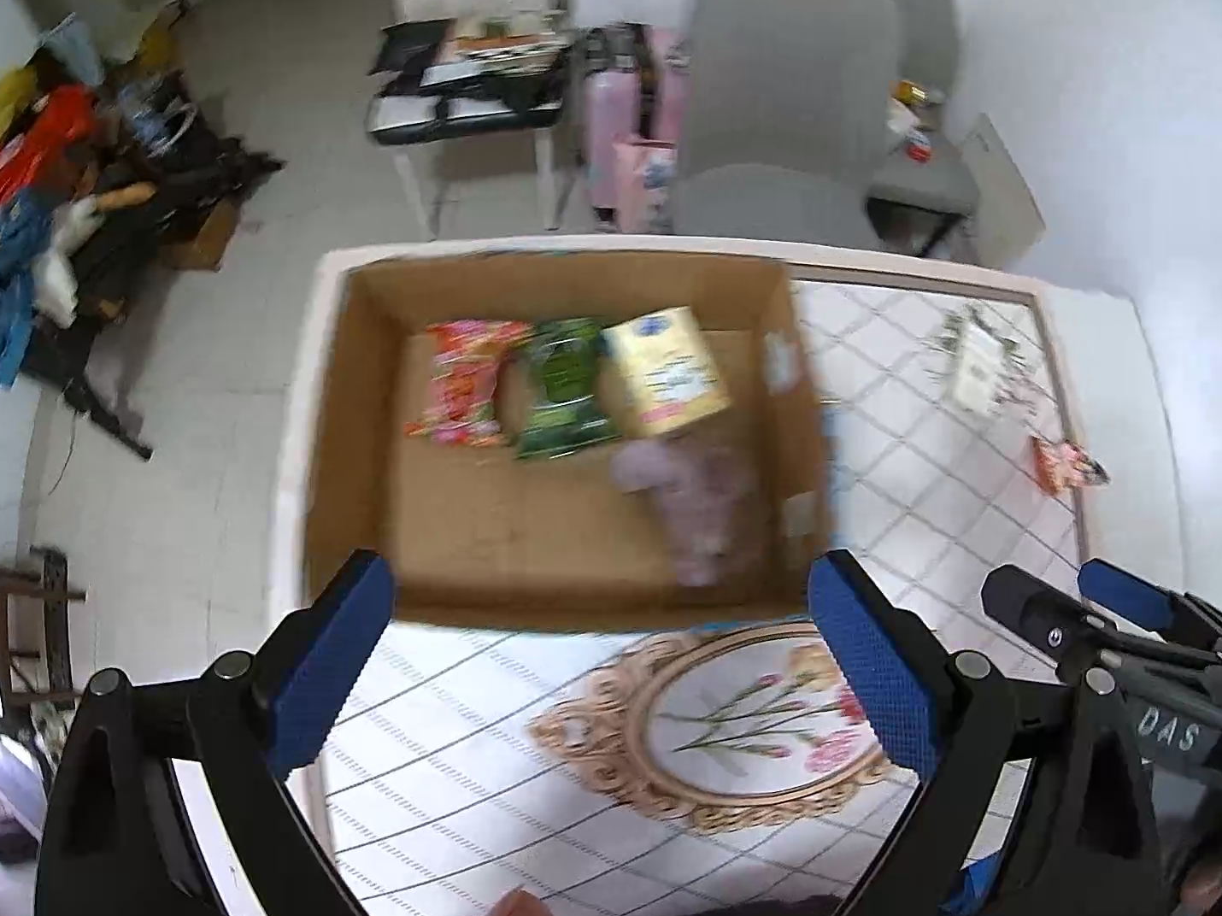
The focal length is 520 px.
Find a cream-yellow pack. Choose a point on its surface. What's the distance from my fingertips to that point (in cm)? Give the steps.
Where the fingertips would meet: pixel (598, 538), depth: about 13.1 cm
Cream-yellow pack: pixel (668, 370), depth: about 39.4 cm
Ahead = object depth - fingertip depth = 39.4 - 13.1 = 26.3 cm
Right of the fingertips: about 5.3 cm
Down from the fingertips: about -5.9 cm
Distance = sqrt(ahead^2 + right^2 + down^2) = sqrt(26.3^2 + 5.3^2 + (-5.9)^2) = 27.5 cm
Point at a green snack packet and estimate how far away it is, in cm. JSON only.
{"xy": [568, 419], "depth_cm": 38.7}
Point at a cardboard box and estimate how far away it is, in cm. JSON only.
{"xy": [488, 539], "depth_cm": 39.6}
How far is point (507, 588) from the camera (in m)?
0.382
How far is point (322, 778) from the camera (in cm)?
32.6
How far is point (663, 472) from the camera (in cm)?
37.1
